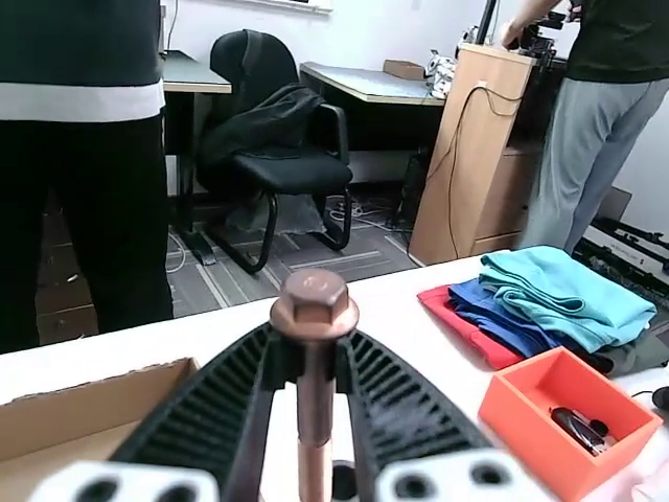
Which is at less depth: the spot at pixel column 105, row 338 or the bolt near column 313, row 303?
That would be the bolt near column 313, row 303.
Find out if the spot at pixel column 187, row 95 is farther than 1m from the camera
yes
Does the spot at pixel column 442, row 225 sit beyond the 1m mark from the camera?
yes
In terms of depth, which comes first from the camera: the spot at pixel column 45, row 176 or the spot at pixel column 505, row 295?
Going with the spot at pixel column 505, row 295.
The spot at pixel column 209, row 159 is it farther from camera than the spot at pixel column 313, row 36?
no
